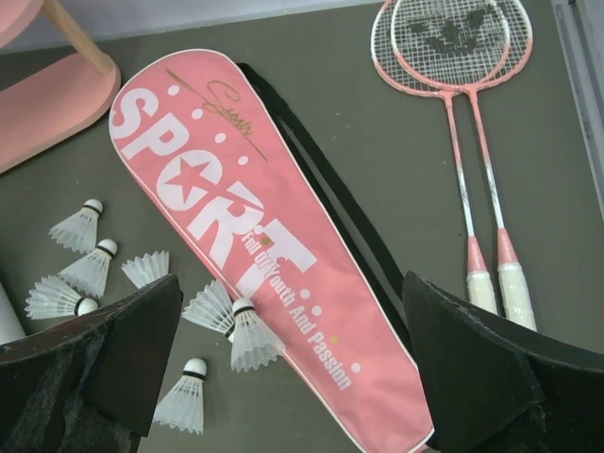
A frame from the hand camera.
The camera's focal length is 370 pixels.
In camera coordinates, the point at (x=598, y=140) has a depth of 18.3 in.
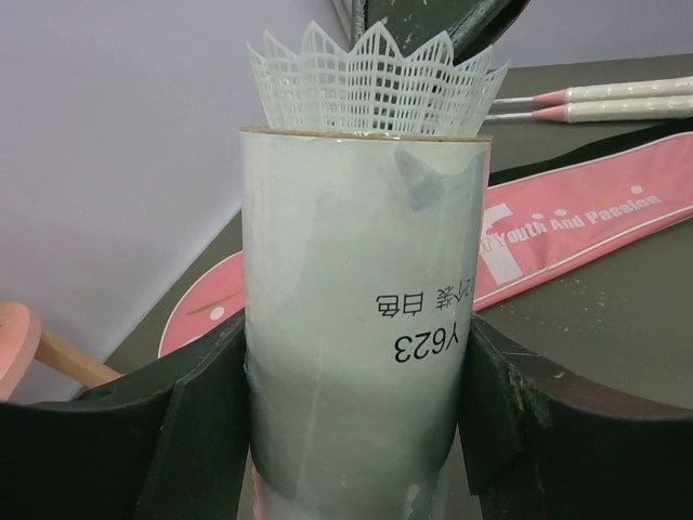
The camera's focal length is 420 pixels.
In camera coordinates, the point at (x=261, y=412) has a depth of 4.1 in.
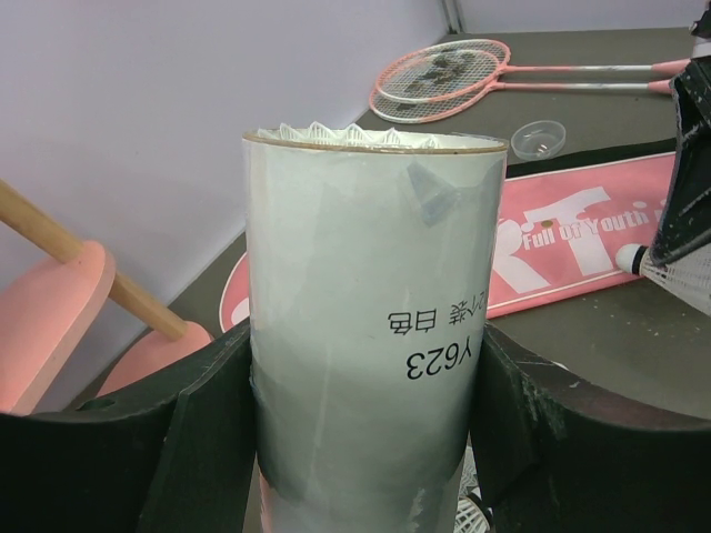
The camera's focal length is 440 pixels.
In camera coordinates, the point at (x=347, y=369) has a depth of 3.5 in.
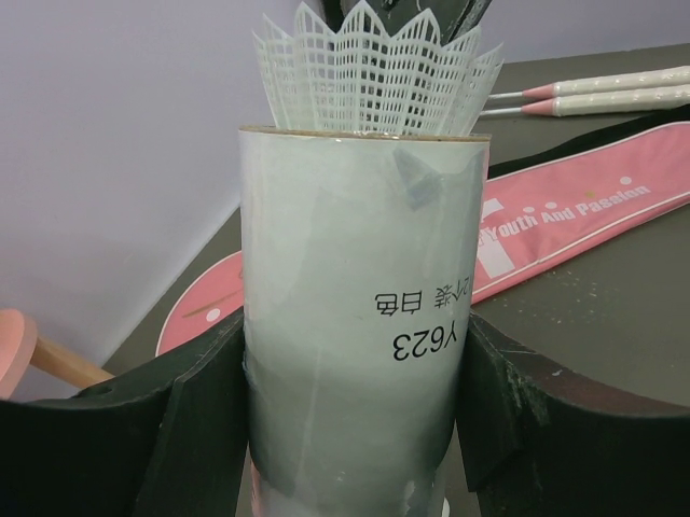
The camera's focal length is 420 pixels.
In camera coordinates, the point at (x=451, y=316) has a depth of 3.7 in.
